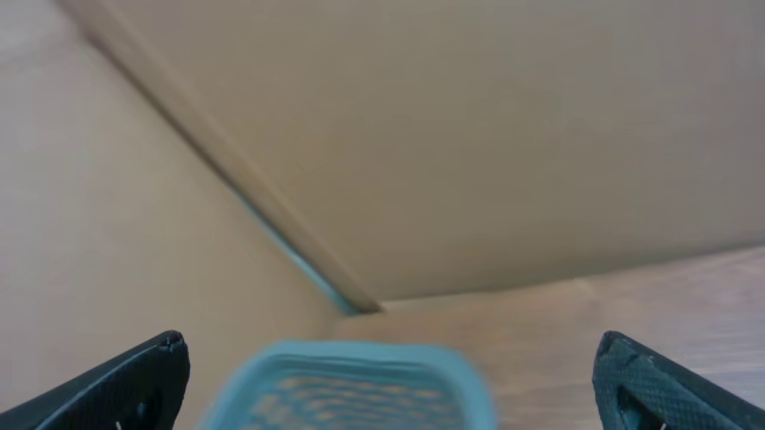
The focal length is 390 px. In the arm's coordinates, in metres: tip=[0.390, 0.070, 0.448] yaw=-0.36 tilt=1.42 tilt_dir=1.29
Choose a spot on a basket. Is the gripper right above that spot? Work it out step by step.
Basket: pixel (314, 386)
Spot straight below the gripper: below the image
Error right in the image ≈ -0.206 m
Error up in the image ≈ 0.164 m
Image right, in the arm's axes = (cos(yaw), sin(yaw)) = (cos(-0.36), sin(-0.36)) = (0.936, -0.352)
Image up, in the arm's axes = (-sin(yaw), cos(yaw)) = (0.352, 0.936)
Move = error right · image right + error up · image up = -0.206 · (0.936, -0.352) + 0.164 · (0.352, 0.936) = (-0.135, 0.226) m
New position = tip + move = (0.390, 0.070) + (-0.135, 0.226) = (0.255, 0.296) m
Length of the move = √((-0.135)² + 0.226²) = 0.263 m
Lined up (within 0.02 m)? 0.263 ≥ 0.02, so no
